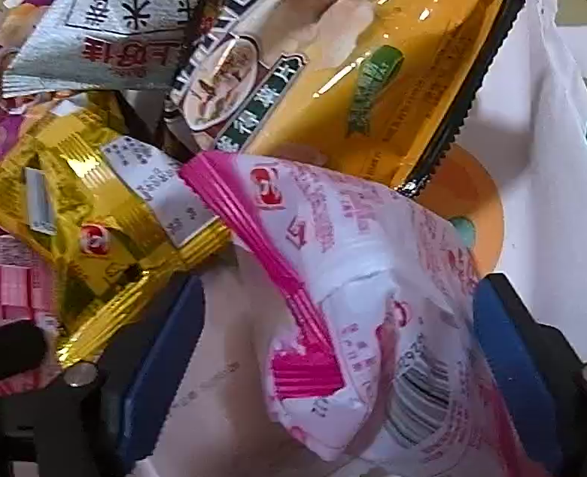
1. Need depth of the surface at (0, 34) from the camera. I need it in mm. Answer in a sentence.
The surface at (0, 34) appears at a camera distance of 188 mm.
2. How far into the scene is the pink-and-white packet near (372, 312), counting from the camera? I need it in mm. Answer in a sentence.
The estimated depth of the pink-and-white packet near (372, 312) from the camera is 84 mm.
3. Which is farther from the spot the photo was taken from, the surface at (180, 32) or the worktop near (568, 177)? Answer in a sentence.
Measured from the camera, the farther of the surface at (180, 32) and the worktop near (568, 177) is the surface at (180, 32).
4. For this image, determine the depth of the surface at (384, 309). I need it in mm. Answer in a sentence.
Seen from the camera, the surface at (384, 309) lies at a depth of 84 mm.
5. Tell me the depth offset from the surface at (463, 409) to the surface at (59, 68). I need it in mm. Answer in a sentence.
Subtracting the depth of the surface at (463, 409) from that of the surface at (59, 68) gives 80 mm.
